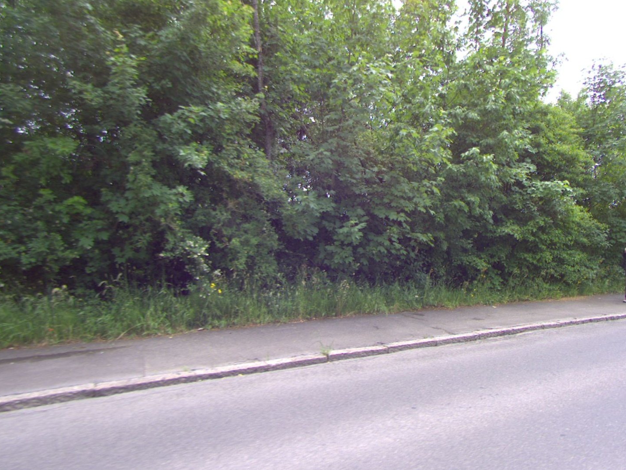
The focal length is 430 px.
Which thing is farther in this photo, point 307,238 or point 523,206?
point 523,206

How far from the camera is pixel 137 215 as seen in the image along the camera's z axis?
20.5 feet

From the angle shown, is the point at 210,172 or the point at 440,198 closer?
the point at 210,172

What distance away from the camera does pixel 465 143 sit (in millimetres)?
10277

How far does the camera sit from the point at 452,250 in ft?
34.3

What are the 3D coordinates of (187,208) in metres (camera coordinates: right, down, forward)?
(-2.30, -0.46, 7.92)

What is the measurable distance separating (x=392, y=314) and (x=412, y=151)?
9.74ft

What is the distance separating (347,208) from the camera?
8.67 metres

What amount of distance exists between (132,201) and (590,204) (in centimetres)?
1394

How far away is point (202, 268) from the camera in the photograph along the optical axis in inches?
276

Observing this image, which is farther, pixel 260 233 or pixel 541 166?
pixel 541 166

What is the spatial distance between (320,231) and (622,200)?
1051cm

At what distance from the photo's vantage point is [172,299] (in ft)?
21.8

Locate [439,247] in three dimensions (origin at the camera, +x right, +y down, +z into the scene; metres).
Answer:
(2.98, 0.27, 10.06)

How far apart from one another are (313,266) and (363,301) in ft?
4.13

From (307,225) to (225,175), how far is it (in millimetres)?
1762

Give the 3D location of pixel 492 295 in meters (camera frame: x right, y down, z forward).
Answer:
(4.20, 1.36, 10.03)

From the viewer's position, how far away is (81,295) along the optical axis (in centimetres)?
660

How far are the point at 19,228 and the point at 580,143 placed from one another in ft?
49.3

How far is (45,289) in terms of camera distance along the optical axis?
6561mm

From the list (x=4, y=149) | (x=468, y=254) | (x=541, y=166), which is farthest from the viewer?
(x=541, y=166)

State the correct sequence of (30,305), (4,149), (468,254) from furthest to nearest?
(468,254) > (4,149) > (30,305)

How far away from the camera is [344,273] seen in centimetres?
855
